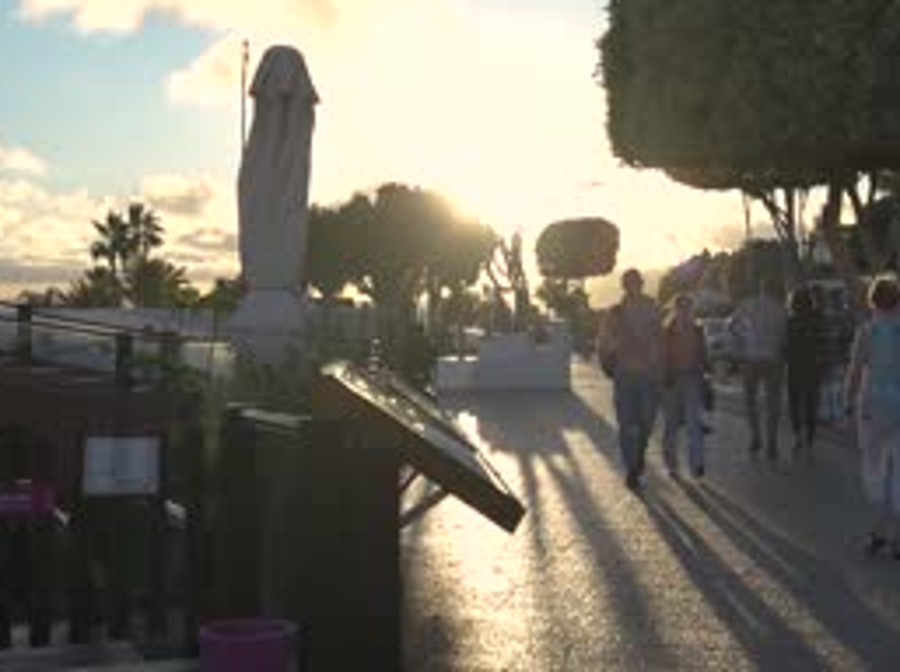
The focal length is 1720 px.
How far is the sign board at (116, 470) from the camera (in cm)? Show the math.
Edges: (82, 466), (161, 466)
Actual span ≈ 31.2 cm
Span in the image = 161 - 82 = 79 px
Distance = focal length × actual span / span in the image = 1720 × 31.2 / 79 = 679.3 cm
